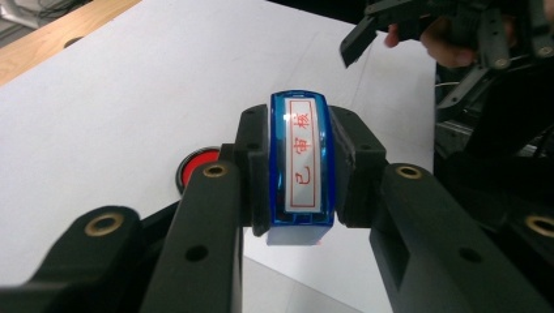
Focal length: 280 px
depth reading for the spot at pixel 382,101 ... 39 centimeters
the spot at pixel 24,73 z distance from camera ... 35 centimeters
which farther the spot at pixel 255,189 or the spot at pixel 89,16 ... The spot at pixel 89,16
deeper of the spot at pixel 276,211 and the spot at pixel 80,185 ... The spot at pixel 80,185
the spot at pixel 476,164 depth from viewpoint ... 34 centimeters
